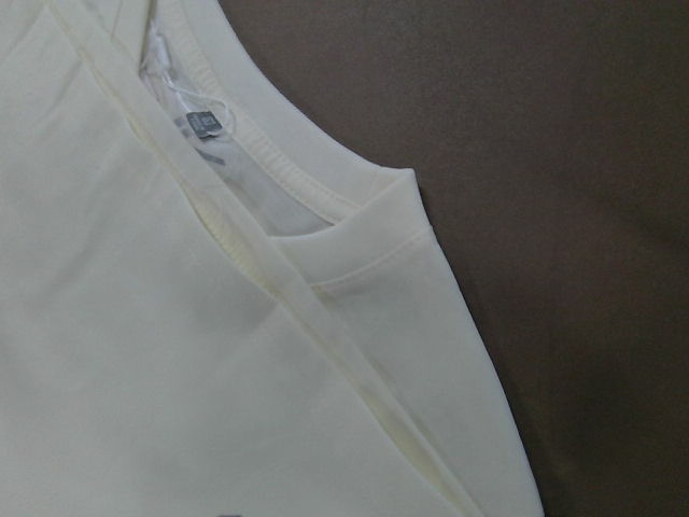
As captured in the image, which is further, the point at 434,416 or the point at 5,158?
the point at 5,158

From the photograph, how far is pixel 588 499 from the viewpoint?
0.15m

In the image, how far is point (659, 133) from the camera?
6.41 inches

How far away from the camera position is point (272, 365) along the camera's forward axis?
19.2cm

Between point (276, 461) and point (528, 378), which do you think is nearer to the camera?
point (528, 378)

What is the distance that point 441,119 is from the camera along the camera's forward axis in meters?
0.19

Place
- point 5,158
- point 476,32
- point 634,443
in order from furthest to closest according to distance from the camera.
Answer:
point 5,158, point 476,32, point 634,443

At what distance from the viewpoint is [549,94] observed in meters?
0.17

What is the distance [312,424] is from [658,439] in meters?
0.11

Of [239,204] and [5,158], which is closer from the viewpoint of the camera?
[239,204]

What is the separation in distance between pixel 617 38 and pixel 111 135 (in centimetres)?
21.2

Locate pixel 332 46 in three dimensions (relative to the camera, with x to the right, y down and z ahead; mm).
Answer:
(-6, -86, 205)

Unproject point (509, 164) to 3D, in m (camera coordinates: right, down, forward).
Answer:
(0.058, -0.033, 0.176)

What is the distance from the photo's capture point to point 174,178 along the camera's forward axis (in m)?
0.22

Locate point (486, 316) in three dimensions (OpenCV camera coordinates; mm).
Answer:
(48, 20, 172)

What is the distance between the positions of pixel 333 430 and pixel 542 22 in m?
0.17

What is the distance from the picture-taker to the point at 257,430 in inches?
7.52

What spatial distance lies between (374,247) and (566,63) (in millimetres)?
94

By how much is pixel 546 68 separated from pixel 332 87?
0.266 ft

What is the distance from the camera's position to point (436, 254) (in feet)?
0.58

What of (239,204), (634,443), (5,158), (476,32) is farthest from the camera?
(5,158)

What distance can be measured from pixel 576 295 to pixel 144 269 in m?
0.17

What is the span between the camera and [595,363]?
0.16m
